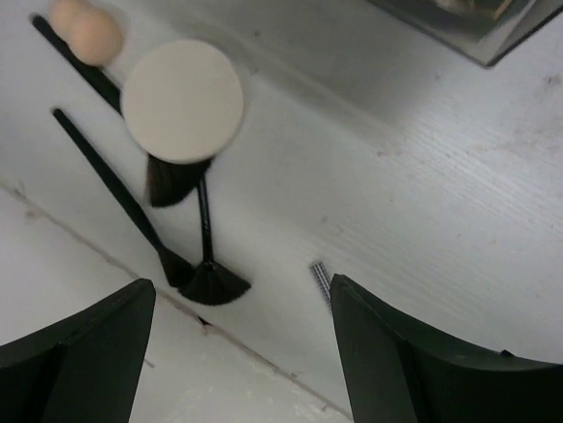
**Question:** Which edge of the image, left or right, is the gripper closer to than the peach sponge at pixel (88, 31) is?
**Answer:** Right

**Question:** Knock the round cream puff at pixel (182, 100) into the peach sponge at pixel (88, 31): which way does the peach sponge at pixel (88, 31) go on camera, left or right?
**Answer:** Left

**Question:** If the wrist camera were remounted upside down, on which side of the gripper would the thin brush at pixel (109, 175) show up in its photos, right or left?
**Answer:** Right

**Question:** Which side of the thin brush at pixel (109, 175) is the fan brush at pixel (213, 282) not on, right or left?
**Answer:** Left

